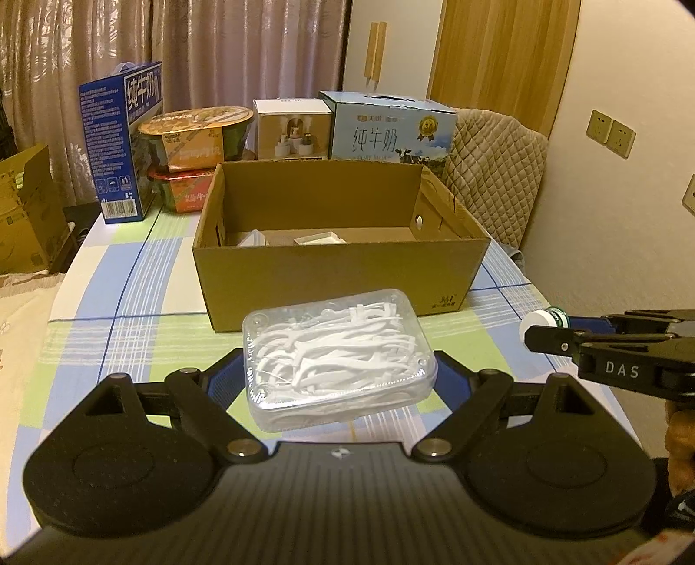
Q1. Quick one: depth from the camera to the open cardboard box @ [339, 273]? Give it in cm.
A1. 34.3cm.

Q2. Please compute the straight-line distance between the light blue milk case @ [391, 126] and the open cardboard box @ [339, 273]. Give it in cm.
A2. It comes to 37.8cm.

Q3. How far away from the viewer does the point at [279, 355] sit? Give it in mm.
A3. The point at [279, 355] sits about 137mm away.

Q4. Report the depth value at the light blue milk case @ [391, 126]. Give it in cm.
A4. That's 57.3cm.

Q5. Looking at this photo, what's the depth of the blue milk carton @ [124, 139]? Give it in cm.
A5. Roughly 41.8cm from the viewpoint.

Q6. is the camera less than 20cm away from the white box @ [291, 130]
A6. nope

